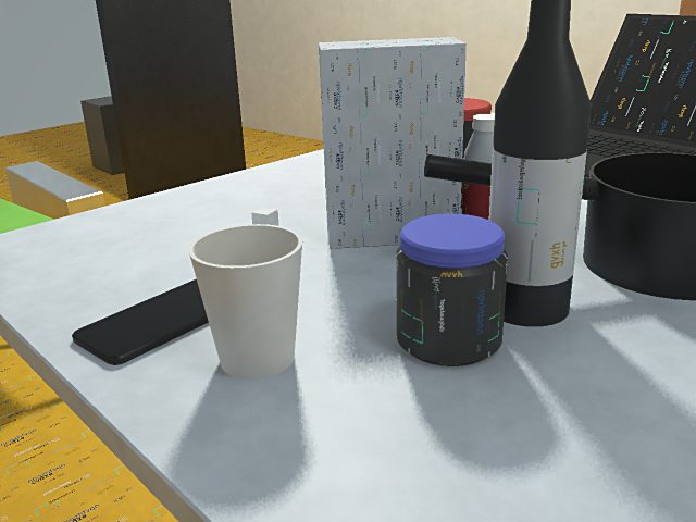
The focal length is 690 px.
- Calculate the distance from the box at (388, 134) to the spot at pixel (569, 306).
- roughly 25.9 cm
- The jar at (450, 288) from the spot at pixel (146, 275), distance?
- roughly 36.0 cm
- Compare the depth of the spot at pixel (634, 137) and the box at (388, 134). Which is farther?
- the spot at pixel (634, 137)
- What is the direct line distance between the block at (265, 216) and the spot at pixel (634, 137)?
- roughly 66.9 cm
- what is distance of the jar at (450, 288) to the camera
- roughly 51.7 cm
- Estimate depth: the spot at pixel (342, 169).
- roughly 74.3 cm
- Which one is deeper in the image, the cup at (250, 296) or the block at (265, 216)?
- the block
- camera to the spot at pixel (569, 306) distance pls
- roughly 61.8 cm
